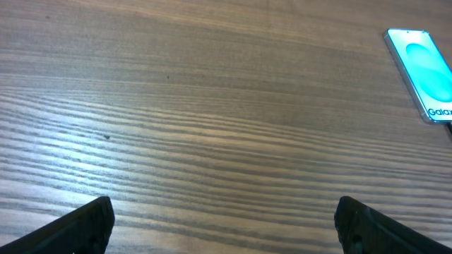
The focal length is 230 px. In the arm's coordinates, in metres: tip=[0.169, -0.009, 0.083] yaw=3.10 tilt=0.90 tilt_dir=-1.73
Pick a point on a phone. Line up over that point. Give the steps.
Phone: at (421, 63)
Where the gripper would land: (206, 220)
Error right in the picture ≈ 0.271 m
Error up in the picture ≈ 0.195 m
Picture right, in the arm's axes = (cos(yaw), sin(yaw)) = (cos(3.10), sin(3.10)) = (-0.999, 0.042)
Picture up, in the arm's axes = (-sin(yaw), cos(yaw)) = (-0.042, -0.999)
Move = error right * picture right + error up * picture up = 0.271 * (-0.999, 0.042) + 0.195 * (-0.042, -0.999) = (-0.279, -0.183) m
Target = tip + move = (0.169, -0.009) + (-0.279, -0.183) = (-0.110, -0.192) m
Length of the move = sqrt((-0.279)^2 + (-0.183)^2) = 0.334 m
Lined up before moving (within 0.02 m)? 0.334 >= 0.02, so no
